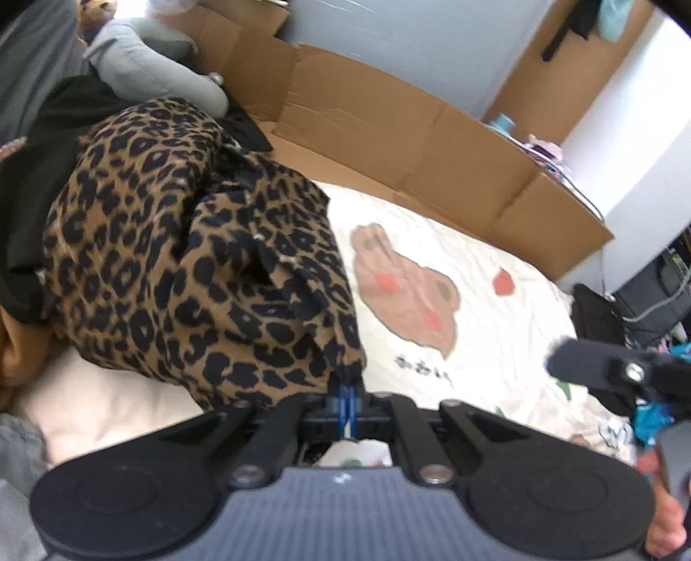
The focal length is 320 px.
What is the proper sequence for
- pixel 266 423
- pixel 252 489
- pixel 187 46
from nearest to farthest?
pixel 252 489 → pixel 266 423 → pixel 187 46

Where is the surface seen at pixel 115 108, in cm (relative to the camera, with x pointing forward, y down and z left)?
(28.7, -25.8, 30.5)

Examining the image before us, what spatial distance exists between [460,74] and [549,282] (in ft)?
1.622

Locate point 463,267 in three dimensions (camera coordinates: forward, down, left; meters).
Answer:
(0.546, -0.059, -0.218)

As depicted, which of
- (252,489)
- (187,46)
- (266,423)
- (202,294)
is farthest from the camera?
(187,46)

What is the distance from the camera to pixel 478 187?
22.34 inches

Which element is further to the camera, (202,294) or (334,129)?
(334,129)

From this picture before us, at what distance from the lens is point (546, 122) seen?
0.659m

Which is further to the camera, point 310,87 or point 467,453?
point 310,87

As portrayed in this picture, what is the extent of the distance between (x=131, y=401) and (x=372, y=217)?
0.445m

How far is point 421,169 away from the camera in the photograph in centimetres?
58.5

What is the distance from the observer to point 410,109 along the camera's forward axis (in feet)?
1.658

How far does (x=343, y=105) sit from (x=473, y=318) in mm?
458

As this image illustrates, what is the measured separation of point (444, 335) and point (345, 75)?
48.9 centimetres

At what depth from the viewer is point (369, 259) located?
0.468 metres

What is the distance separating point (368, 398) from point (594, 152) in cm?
84.2

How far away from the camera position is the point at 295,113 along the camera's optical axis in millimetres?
568

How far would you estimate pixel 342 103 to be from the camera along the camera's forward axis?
53.1 centimetres

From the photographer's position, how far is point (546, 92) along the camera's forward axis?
59.1cm

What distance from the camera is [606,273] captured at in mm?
619

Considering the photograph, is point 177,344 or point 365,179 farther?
point 365,179

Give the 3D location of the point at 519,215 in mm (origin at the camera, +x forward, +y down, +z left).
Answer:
(569, -173, -364)

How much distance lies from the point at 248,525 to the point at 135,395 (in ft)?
0.957
